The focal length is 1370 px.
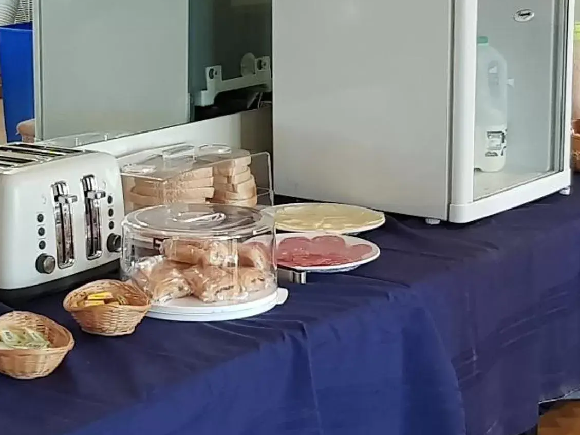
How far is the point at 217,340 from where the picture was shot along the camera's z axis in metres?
1.92

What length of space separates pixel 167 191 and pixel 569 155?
938mm

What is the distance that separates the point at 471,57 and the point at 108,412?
112cm

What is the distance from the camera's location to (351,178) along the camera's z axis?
8.72 feet

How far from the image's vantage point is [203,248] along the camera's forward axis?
81.9 inches

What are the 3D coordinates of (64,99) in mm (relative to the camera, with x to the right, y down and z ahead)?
(-428, -224, 2573)

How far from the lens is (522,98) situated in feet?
9.56

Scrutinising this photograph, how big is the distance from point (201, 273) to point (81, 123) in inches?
26.0

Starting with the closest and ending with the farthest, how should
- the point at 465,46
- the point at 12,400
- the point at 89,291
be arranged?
the point at 12,400
the point at 89,291
the point at 465,46

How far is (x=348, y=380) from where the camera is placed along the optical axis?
6.84ft

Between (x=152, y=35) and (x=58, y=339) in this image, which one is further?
(x=152, y=35)

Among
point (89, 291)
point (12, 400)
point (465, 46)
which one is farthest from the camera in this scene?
point (465, 46)

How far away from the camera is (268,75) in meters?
2.92

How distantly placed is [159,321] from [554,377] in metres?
1.02

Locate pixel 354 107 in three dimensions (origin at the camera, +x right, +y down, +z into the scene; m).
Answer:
(0.12, -0.21, 2.60)

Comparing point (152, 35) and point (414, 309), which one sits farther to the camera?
point (152, 35)

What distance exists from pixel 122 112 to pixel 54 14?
249mm

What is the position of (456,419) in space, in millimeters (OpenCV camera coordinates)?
(267, 326, 2246)

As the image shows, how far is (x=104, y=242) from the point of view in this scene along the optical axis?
220 cm

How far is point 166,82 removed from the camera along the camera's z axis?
2736mm

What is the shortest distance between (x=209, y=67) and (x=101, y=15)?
0.26 meters

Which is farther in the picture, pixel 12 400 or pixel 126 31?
pixel 126 31

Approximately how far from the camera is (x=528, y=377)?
2.63 meters
